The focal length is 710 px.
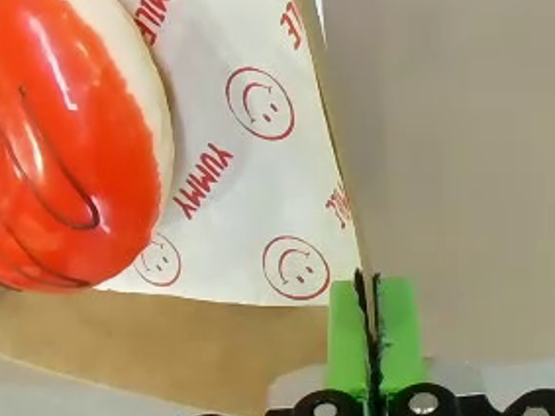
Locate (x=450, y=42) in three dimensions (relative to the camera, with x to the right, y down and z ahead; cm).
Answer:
(11.0, -10.4, 43.7)

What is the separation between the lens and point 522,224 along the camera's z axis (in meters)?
0.486

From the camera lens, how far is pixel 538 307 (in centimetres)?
51.1

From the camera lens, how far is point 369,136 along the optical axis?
453 millimetres

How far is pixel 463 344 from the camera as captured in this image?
20.31 inches

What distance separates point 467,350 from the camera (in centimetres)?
51.8

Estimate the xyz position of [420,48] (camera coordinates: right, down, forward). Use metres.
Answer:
(0.091, -0.100, 0.436)

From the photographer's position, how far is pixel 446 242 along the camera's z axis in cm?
48.5

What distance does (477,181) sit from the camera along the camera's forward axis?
0.472 metres

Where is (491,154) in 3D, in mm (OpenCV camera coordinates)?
(144, -35, 465)

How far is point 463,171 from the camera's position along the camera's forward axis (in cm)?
46.8

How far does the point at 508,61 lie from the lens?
1.457 ft
